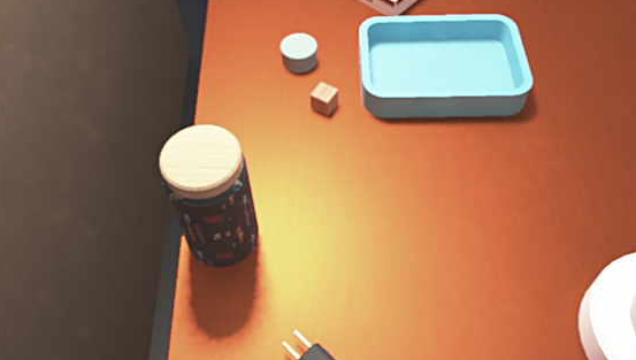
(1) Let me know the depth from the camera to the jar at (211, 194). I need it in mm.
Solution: 441 millimetres
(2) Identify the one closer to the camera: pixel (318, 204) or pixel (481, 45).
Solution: pixel (318, 204)
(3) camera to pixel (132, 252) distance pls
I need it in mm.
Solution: 1295 millimetres
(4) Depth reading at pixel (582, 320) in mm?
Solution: 492 millimetres
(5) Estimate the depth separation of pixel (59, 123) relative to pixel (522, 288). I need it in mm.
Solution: 410 millimetres
